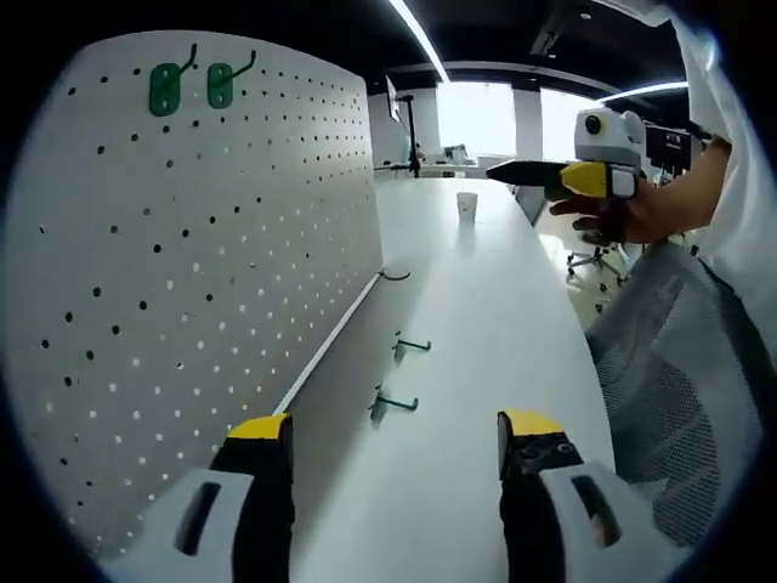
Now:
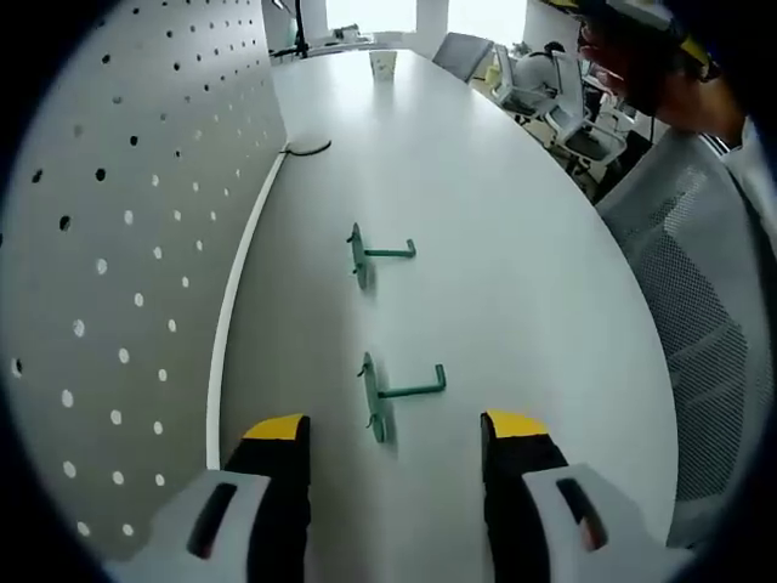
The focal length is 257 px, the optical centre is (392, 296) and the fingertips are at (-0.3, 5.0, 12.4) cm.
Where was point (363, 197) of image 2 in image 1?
[415, 314]
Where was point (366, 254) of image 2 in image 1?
[402, 343]
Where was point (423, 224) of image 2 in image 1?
[447, 334]
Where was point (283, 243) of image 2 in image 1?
[353, 340]
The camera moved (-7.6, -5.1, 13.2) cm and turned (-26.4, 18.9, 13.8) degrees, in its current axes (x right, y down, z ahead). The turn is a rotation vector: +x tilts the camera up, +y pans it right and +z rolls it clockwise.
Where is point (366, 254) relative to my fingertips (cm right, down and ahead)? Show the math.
Same point in image 1: (402, 343)
Lens distortion: small
With the camera's turn undone = (402, 343) rotated by (26.4, -18.9, -13.8) degrees = (310, 229)
Parallax in x = 310 − 366 = -56 px
Pixels from centre = 310 − 392 = -82 px
Depth = (focal length × move right − pixels from centre × move ahead) / parallax = (257 × (-7.6) − (-82) × 13.2) / (-56) = (-1953.2 − (-1082.4)) / (-56) = -870.8 / (-56) = 15.5 cm
Right of the camera = (x − centre x) × depth / focal length = (366 − 392) × 15.5 / 257 = -1.6 cm
Down from the camera = (y − centre y) × depth / focal length = (254 − 296) × 15.5 / 257 = -2.5 cm
From the fingertips = (right, down, depth) − fingertips = (-1.6, -2.5, 15.5) − (-0.3, 5.0, 12.4) = (-1.3, -7.5, 3.1) cm
If I closed now, would that point be between the fingertips? no
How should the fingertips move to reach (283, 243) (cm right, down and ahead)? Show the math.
Same point in image 1: (353, 340)
Lens distortion: too large to triangulate
Estimated depth ≈ 18.1 cm
Right of the camera ≈ -8.3 cm
Down from the camera ≈ -4.1 cm
From the fingertips = (right, down, depth) − fingertips = (-8.3, -4.1, 18.1) − (-0.3, 5.0, 12.4) = (-8.0, -9.1, 5.7) cm
If I closed now, would that point be between the fingertips? no
